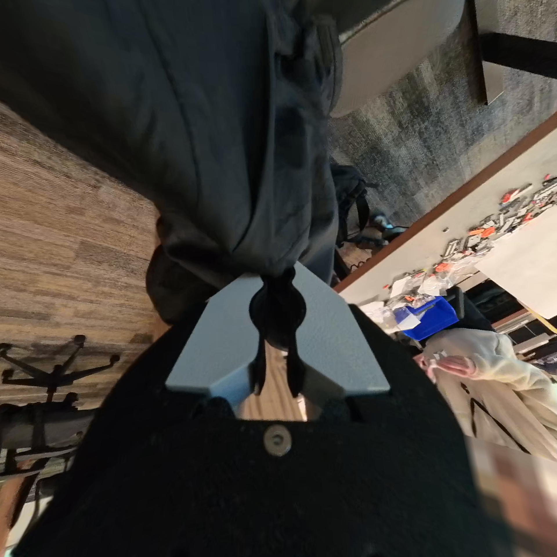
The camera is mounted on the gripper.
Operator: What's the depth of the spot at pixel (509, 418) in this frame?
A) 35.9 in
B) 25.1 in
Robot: A
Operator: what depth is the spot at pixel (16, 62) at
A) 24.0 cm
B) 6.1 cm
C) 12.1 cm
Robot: B
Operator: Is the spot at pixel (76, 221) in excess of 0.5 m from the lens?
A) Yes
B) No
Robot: A
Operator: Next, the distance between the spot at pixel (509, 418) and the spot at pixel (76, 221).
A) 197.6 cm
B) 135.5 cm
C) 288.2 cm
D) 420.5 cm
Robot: A
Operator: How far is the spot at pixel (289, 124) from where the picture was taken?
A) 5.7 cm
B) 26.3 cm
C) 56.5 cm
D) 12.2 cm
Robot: D
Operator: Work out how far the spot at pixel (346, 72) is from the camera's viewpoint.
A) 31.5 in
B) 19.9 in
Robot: B
